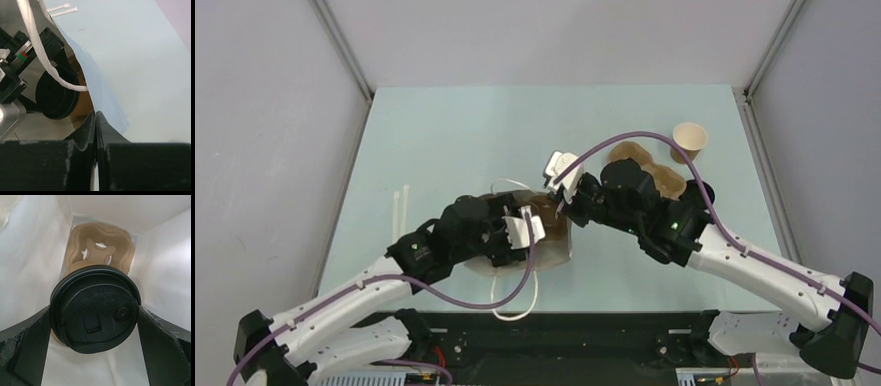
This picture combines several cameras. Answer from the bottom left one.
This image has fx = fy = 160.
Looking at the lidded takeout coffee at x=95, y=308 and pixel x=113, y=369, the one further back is pixel x=113, y=369.
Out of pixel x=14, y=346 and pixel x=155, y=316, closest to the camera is pixel x=14, y=346.
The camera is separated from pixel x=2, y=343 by 7.0 cm.
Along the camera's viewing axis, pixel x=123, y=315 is 13.2 cm out.
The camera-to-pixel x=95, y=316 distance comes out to 12.8 cm.
